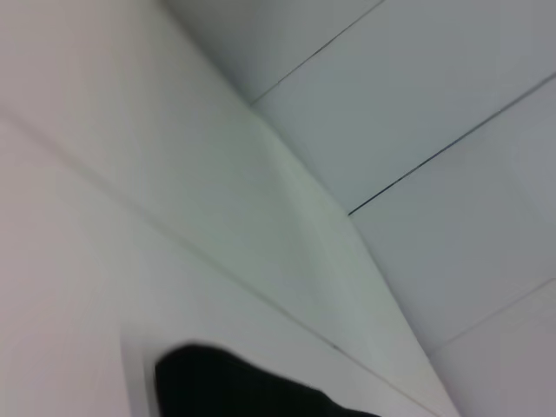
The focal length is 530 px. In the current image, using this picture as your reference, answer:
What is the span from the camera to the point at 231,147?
2.367 feet

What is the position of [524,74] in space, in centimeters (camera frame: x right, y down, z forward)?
(50.5, -27.5, 107.1)

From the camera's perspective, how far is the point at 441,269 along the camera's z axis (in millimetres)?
1048

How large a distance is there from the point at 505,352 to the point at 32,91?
0.858 metres

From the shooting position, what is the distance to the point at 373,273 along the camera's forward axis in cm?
104.8

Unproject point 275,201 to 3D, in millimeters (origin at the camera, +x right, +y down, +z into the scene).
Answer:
(5, -15, 748)

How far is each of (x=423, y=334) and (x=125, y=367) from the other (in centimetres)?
83.9

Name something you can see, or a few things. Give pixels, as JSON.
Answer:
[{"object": "shirt", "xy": [227, 386]}]

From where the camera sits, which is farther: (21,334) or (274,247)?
(274,247)

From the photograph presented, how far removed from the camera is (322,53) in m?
1.006

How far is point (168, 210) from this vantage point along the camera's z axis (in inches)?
16.87

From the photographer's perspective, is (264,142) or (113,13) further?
(264,142)

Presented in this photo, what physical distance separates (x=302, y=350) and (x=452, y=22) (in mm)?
768

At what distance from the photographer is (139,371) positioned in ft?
0.912

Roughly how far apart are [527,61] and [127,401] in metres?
1.059

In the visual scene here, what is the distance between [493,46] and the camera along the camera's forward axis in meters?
1.034

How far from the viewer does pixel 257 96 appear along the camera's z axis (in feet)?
3.390
